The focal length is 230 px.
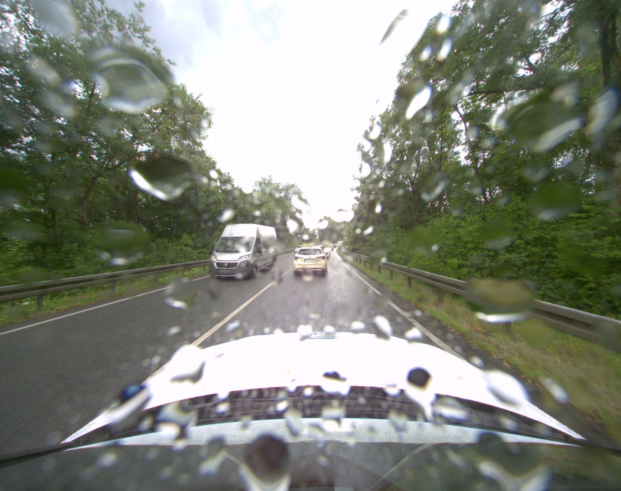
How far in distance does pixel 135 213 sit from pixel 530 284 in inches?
814

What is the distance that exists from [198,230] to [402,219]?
1864 centimetres

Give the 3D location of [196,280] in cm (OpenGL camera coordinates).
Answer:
(-546, -163, -1067)

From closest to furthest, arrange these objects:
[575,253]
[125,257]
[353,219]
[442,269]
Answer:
[575,253]
[442,269]
[125,257]
[353,219]

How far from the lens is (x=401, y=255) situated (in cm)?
1181

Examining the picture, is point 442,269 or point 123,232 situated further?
point 123,232

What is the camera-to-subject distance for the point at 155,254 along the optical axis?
13919 millimetres

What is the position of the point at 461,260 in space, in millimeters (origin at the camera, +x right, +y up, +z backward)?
(4659, -495, -7392)

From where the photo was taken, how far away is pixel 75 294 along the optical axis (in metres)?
8.09

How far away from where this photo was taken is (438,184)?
42.6 ft

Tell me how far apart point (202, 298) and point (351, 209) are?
34.3 metres

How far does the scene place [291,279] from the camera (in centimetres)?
1048

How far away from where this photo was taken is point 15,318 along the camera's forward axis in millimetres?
5048

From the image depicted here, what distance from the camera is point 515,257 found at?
5848 mm

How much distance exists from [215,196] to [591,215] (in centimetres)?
2014

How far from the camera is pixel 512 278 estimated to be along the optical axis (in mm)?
5914

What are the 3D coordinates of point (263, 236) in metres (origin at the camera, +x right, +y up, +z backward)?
(-2.82, 0.43, -12.85)

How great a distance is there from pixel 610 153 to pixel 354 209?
26.6 m

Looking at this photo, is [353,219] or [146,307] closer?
[146,307]

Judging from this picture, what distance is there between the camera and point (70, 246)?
8732mm

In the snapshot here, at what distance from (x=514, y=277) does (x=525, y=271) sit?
27cm

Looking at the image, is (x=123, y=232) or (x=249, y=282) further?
(x=123, y=232)

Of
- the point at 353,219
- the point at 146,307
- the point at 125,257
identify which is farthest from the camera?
the point at 353,219
